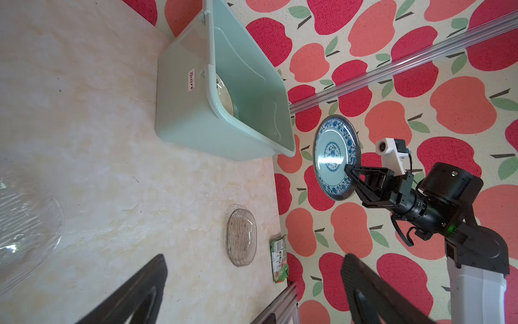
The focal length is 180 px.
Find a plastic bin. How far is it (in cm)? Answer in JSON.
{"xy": [187, 84], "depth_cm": 32.9}
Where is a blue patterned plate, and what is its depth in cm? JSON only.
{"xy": [337, 152], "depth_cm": 35.8}
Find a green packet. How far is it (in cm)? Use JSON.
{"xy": [279, 257], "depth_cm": 68.8}
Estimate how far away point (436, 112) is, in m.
0.621
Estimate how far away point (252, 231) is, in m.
0.599
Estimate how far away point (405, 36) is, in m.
0.598
